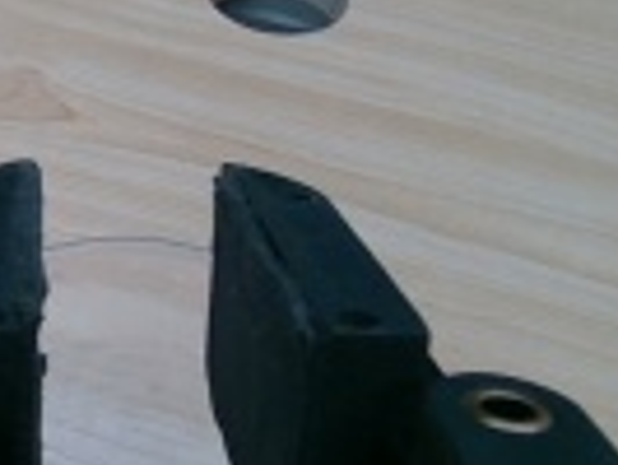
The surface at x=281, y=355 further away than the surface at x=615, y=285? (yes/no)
No.
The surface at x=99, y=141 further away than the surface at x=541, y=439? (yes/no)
Yes.
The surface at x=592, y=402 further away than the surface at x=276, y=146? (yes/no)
No.
